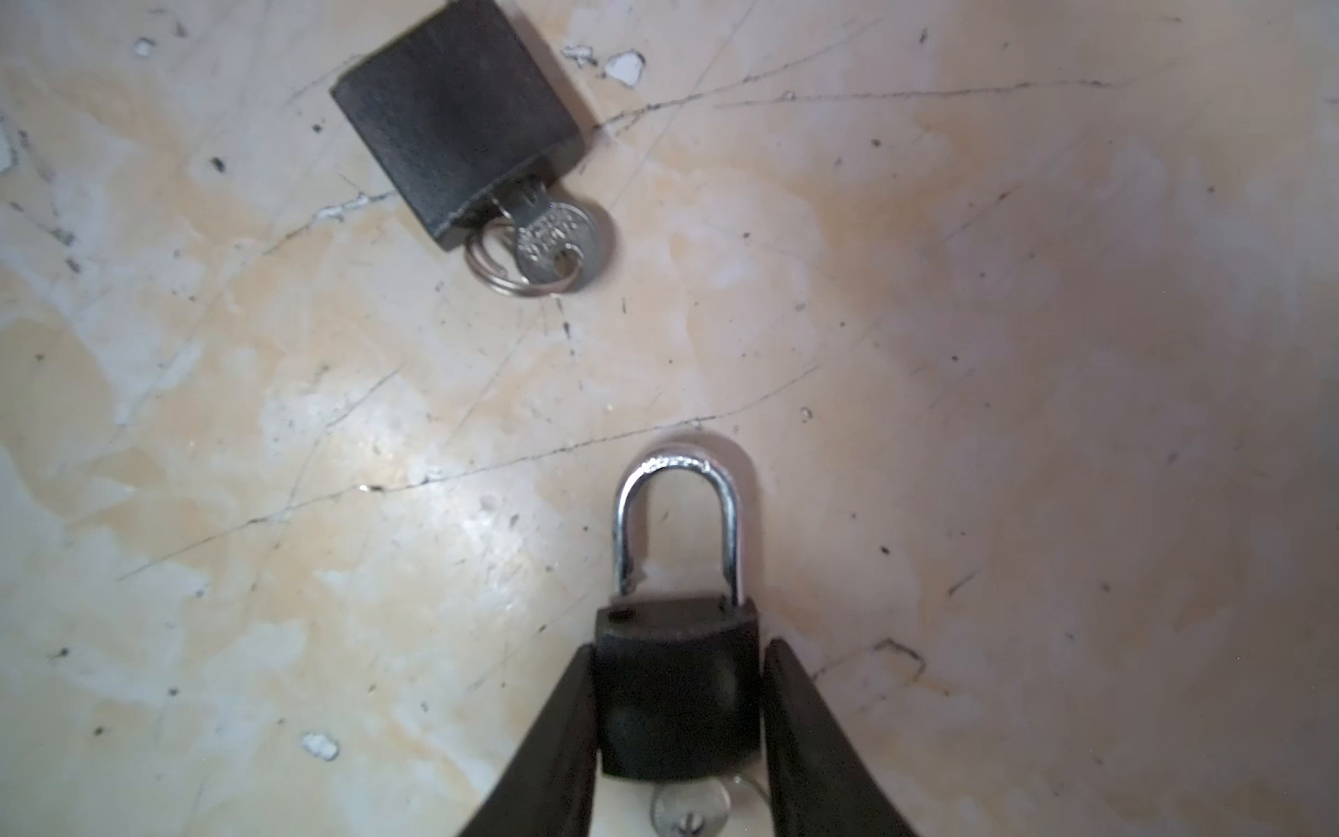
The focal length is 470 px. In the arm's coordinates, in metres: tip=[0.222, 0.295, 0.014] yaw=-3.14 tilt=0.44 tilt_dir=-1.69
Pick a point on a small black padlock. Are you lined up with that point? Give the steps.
Small black padlock: at (677, 696)
Spot straight below the gripper: (673, 677)
Offset right in the image ≈ 0.001 m
Offset up in the image ≈ 0.003 m
Image right, in the arm's axes = (cos(yaw), sin(yaw)) = (cos(-3.14), sin(-3.14)) = (-1.000, -0.002)
Image up, in the arm's axes = (-sin(yaw), cos(yaw)) = (0.002, -1.000)
Move = offset right × image right + offset up × image up = 0.001 × (-1.000, -0.002) + 0.003 × (0.002, -1.000) = (-0.001, -0.003) m
Target = tip + move = (0.222, 0.295) + (-0.001, -0.003) = (0.221, 0.292) m
Length of the move = √((-0.001)² + (-0.003)²) = 0.003 m
Lined up (within 0.02 m)? 0.003 < 0.02, so yes
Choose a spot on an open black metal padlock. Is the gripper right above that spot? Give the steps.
Open black metal padlock: at (464, 116)
Spot straight below the gripper: (673, 677)
Offset right in the image ≈ -0.035 m
Offset up in the image ≈ 0.097 m
Image right, in the arm's axes = (cos(yaw), sin(yaw)) = (cos(-3.14), sin(-3.14)) = (-1.000, -0.002)
Image up, in the arm's axes = (-sin(yaw), cos(yaw)) = (0.002, -1.000)
Move = offset right × image right + offset up × image up = -0.035 × (-1.000, -0.002) + 0.097 × (0.002, -1.000) = (0.035, -0.097) m
Target = tip + move = (0.222, 0.295) + (0.035, -0.097) = (0.257, 0.198) m
Length of the move = √(0.035² + (-0.097)²) = 0.103 m
Lined up (within 0.02 m)? 0.103 ≥ 0.02, so no
